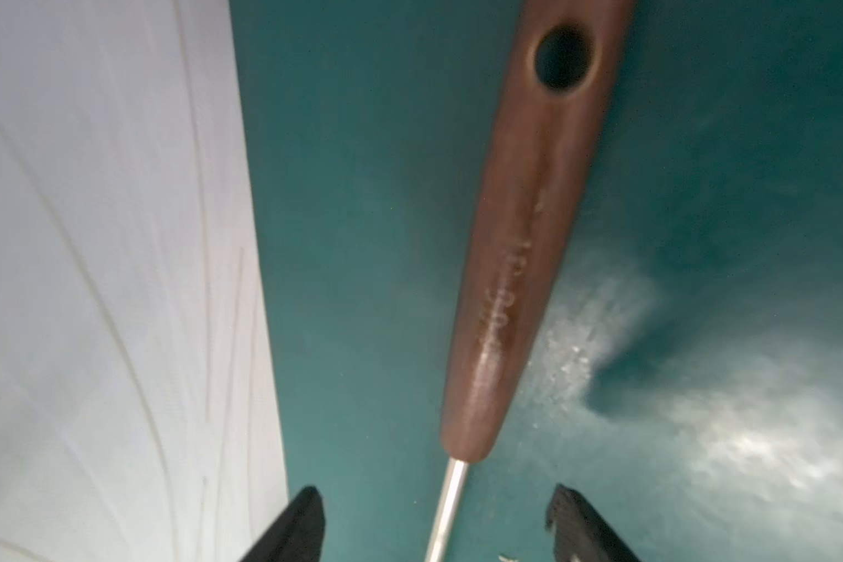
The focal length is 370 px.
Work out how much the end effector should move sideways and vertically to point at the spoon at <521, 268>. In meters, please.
0.018 metres right and 0.058 metres up.
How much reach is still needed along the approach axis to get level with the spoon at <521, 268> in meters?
Approx. 0.011 metres.
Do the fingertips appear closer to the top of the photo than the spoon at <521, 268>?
No.
